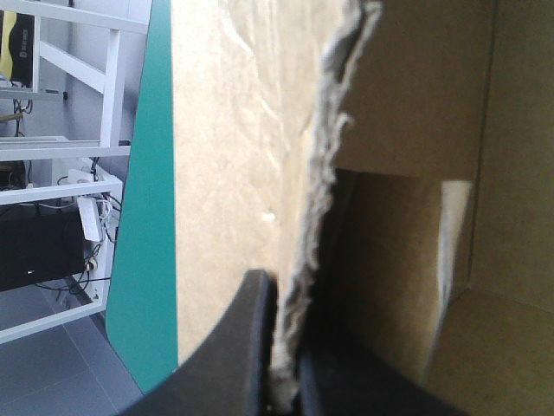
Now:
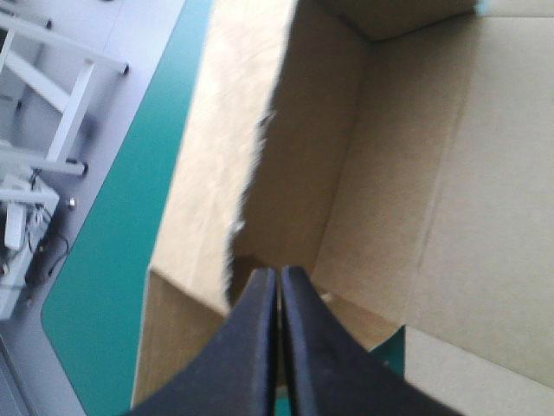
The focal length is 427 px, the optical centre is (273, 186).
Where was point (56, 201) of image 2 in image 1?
[120, 186]
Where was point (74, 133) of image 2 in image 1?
[119, 112]
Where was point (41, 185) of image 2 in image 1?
[103, 174]
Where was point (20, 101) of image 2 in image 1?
[65, 93]
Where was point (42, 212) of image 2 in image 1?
[111, 200]
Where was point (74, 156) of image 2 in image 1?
[125, 137]
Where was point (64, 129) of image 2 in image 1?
[108, 111]
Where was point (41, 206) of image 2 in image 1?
[108, 195]
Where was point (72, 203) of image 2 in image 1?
hidden
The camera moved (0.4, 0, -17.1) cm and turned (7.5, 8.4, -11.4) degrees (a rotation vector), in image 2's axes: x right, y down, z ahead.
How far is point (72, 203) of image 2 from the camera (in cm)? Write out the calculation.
In image 1: hidden, so can't triangulate
Depth by eye ≈ 250.0 cm
